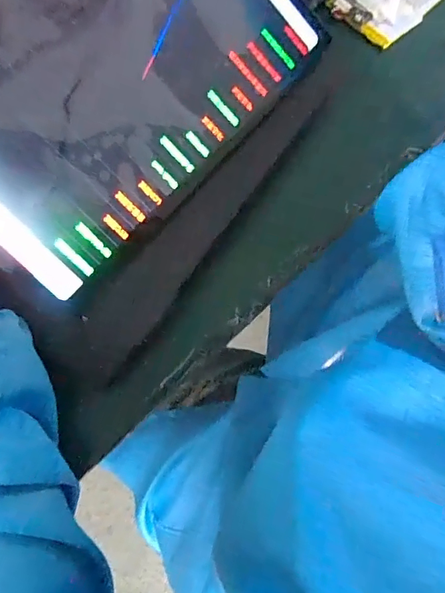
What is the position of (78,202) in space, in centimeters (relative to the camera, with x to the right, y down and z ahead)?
(-7.7, -4.9, 23.0)

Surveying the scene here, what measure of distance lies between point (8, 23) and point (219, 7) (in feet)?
0.388

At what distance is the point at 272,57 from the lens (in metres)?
0.271

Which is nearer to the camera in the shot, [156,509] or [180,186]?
[180,186]

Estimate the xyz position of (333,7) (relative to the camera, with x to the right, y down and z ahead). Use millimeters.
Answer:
(77, -203, 318)

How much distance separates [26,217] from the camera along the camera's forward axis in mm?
219

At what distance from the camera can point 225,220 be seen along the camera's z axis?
0.262 metres

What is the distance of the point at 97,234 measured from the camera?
0.234 metres

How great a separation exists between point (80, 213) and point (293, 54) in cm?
16.6

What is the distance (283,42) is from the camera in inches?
10.84

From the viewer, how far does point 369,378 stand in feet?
0.648

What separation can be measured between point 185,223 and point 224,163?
0.143ft

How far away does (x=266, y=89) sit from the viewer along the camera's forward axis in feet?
0.885

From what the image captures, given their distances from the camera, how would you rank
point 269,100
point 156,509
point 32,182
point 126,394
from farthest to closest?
point 156,509 → point 269,100 → point 126,394 → point 32,182

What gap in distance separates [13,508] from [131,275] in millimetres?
123

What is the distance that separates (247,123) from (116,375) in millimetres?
165

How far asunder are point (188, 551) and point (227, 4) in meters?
0.431

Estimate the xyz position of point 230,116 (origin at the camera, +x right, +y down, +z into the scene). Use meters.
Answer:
(0.004, -0.106, 0.261)

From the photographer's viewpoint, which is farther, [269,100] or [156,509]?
[156,509]

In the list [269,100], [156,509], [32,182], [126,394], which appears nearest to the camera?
[32,182]

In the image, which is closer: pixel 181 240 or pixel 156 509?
pixel 181 240

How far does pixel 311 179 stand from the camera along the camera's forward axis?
0.910 feet

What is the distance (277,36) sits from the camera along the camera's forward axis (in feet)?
0.896
